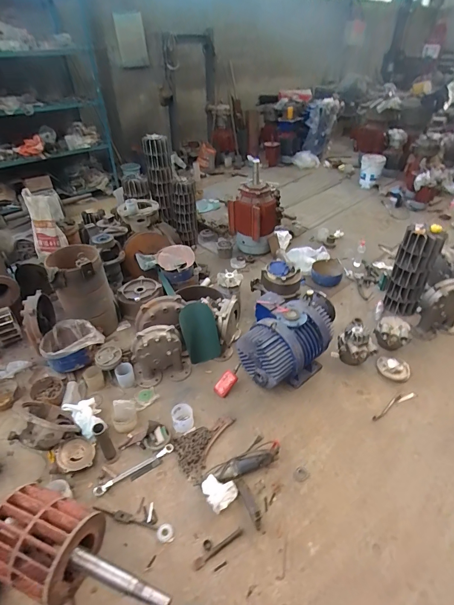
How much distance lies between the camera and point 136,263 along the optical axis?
7.898 feet

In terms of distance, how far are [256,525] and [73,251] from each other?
1.791 meters

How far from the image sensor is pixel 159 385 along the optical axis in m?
1.828

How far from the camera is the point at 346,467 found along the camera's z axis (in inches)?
59.06

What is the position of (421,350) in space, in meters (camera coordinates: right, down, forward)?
(1.148, 0.286, 2.005)

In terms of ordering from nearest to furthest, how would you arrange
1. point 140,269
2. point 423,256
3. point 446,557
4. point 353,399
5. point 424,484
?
point 446,557, point 424,484, point 353,399, point 423,256, point 140,269

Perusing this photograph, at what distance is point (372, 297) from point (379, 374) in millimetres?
685

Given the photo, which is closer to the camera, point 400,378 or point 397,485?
point 397,485

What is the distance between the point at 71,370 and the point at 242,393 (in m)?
0.953

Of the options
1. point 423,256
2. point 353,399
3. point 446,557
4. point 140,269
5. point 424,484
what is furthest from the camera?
point 140,269

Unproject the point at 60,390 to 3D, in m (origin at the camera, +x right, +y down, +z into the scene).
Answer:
(-0.885, 0.467, 1.809)

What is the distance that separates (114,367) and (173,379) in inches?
12.77

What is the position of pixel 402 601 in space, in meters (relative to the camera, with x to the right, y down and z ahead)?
(0.585, 1.000, 1.134)

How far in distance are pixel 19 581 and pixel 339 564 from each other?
3.505 feet

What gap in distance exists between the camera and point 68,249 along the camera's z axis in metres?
2.179

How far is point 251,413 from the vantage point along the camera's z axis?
1.703m

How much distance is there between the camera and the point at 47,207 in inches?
101.34

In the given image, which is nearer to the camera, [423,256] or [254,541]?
[254,541]

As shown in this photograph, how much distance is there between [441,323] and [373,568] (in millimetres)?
1447

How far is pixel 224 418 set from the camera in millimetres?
1670

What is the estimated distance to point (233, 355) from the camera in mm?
1966

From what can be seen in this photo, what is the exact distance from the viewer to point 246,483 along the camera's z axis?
1.435m

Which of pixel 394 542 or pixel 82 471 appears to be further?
pixel 82 471
